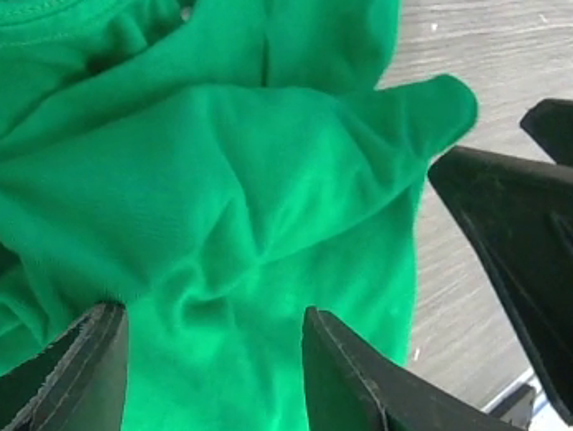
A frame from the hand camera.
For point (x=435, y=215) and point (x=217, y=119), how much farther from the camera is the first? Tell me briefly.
Estimated 0.202 m.
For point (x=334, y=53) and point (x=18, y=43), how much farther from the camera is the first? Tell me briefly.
Estimated 0.100 m.
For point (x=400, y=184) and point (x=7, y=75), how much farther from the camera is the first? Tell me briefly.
Estimated 0.072 m.
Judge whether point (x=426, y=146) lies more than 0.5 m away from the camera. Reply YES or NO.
NO
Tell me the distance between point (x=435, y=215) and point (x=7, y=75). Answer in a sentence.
The distance is about 0.276 m.
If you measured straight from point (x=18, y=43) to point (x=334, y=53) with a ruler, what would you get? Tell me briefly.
Somewhere around 0.129 m.
